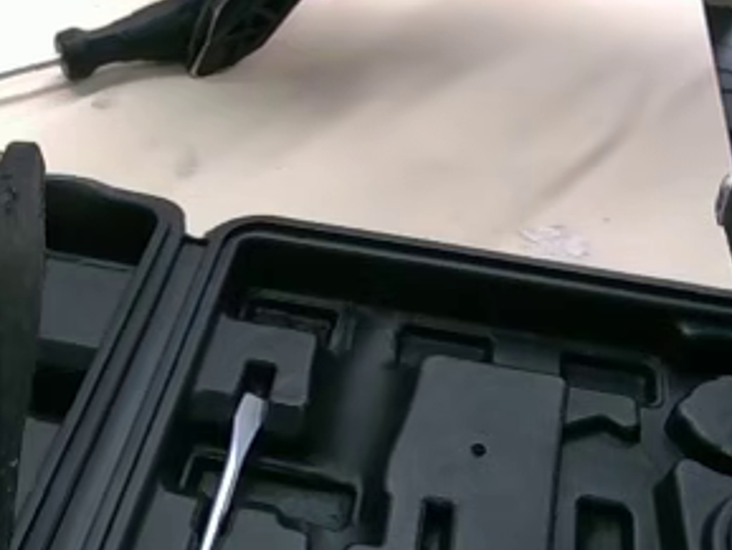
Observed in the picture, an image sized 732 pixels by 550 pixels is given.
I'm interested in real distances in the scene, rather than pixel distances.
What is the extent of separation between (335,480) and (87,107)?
20.1 centimetres

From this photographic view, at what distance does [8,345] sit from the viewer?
8.3 centimetres

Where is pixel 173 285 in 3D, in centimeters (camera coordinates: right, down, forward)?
(-5.4, 0.3, 27.6)

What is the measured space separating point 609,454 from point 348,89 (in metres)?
0.20

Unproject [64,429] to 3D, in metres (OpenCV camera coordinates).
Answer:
(-0.072, 0.037, 0.233)

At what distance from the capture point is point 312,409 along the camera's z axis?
268mm

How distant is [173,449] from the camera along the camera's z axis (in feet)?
0.80

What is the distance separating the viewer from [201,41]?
1.295 feet

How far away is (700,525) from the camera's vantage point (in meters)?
0.24

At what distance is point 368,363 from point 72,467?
0.09 meters

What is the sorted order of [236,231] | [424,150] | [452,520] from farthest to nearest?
[424,150]
[236,231]
[452,520]

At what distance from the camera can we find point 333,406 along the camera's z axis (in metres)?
0.27

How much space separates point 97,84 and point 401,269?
6.88 inches

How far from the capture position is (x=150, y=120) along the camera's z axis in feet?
1.25

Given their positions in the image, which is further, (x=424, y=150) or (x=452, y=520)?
(x=424, y=150)

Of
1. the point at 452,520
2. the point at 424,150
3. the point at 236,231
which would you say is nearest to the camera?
the point at 452,520

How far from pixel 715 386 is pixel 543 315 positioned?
50mm

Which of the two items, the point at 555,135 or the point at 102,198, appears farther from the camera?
the point at 555,135

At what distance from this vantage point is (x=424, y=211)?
364 millimetres

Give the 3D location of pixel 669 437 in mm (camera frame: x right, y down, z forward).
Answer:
(82, 44, 272)

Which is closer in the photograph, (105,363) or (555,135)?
(105,363)

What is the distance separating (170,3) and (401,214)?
12.7cm

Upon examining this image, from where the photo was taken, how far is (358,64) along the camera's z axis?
0.43 m
